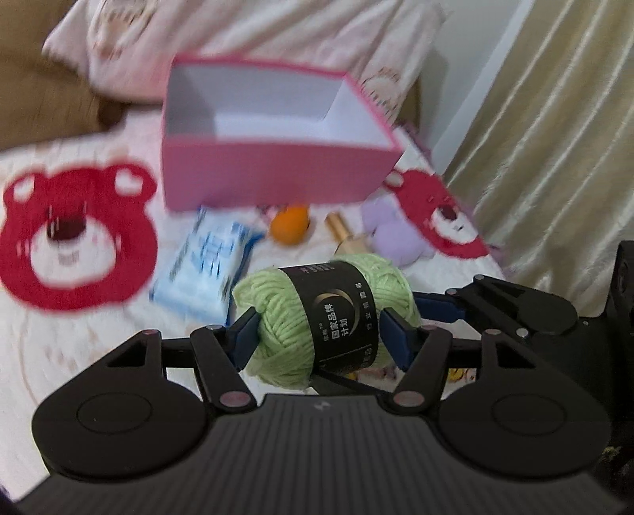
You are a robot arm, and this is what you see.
Suppose the green yarn ball slid a tiny bit left within the picture. Would its on-screen distance from the tissue pack grow?
no

On a mirror-reversed display of this view, which side of the orange sponge would the purple plush show up on, right or left?
left

To crop this photo so the purple plush stays in but the orange sponge is cut off, which side should I trim from, right or left?
left

A robot must accept the correct claim about distance to the camera. Which does it accept: the green yarn ball is nearer or the orange sponge is nearer?
the green yarn ball is nearer

If you numbered the green yarn ball and the tissue pack from left to right, which would get number 1: the tissue pack or the green yarn ball?
the tissue pack

